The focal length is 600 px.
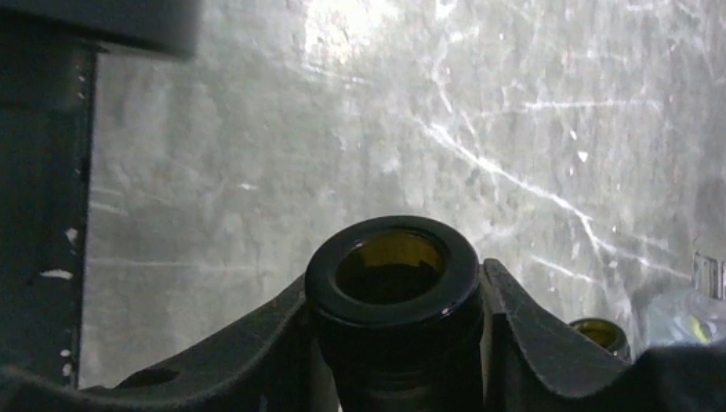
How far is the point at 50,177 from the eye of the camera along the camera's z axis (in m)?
0.182

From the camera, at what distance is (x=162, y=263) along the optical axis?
0.676 ft

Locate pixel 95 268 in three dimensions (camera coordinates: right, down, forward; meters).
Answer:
(-0.082, 0.019, 0.197)

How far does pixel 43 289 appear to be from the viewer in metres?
0.188

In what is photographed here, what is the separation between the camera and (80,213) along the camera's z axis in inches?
7.51

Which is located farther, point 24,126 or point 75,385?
point 75,385

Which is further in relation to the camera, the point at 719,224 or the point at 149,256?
the point at 719,224

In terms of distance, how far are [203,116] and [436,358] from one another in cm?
12.7

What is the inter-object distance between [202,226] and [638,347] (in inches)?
10.11

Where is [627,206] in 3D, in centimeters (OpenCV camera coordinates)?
(14.2, 0.1, 30.6)

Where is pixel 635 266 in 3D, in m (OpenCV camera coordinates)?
(0.152, 0.034, 0.319)

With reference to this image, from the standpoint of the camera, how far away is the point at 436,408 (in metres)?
0.117

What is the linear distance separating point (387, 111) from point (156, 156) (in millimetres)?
84

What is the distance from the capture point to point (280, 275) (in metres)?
0.226

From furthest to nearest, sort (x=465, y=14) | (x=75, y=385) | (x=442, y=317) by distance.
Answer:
(x=465, y=14), (x=75, y=385), (x=442, y=317)

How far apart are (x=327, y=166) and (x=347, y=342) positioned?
0.407ft

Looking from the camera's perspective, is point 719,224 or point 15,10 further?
point 719,224

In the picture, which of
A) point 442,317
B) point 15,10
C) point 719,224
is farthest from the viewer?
point 719,224

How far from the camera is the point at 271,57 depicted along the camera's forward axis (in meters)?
0.208

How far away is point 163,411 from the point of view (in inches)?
2.01

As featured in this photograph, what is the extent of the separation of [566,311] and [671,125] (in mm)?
119

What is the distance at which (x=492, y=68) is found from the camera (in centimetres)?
25.0

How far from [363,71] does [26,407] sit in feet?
0.639
